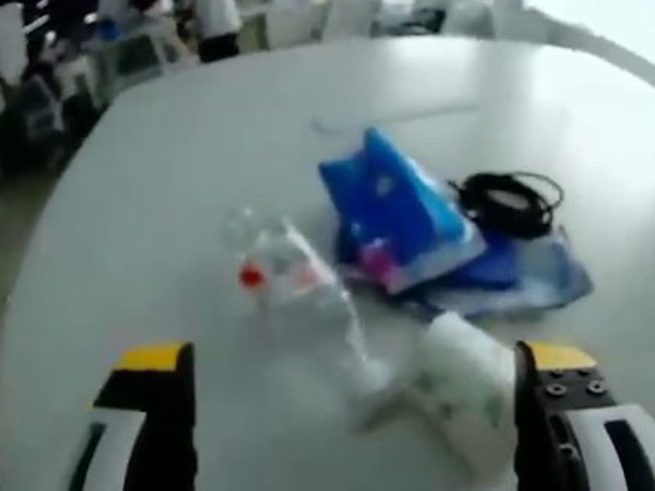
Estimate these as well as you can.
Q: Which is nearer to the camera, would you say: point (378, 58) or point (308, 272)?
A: point (308, 272)
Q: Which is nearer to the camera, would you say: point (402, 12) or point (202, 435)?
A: point (202, 435)
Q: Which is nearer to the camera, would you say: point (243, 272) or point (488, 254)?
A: point (243, 272)
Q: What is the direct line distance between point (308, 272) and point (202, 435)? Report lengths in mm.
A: 128 mm
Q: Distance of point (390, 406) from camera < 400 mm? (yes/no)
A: yes
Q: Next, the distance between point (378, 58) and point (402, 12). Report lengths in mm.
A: 2362 mm
